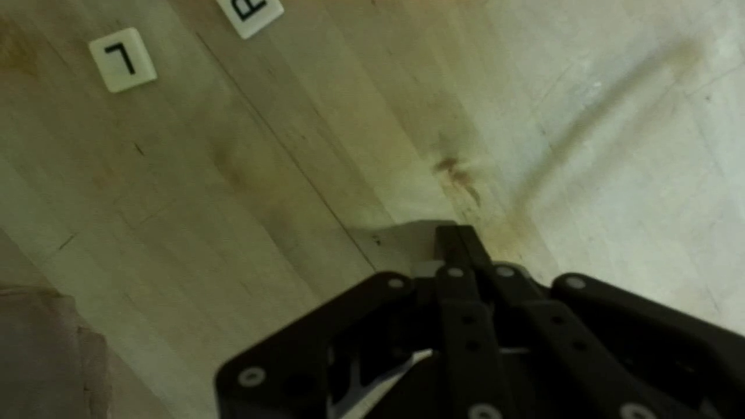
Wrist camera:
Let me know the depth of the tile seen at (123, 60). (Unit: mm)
156 mm

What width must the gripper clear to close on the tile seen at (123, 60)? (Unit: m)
0.019 m

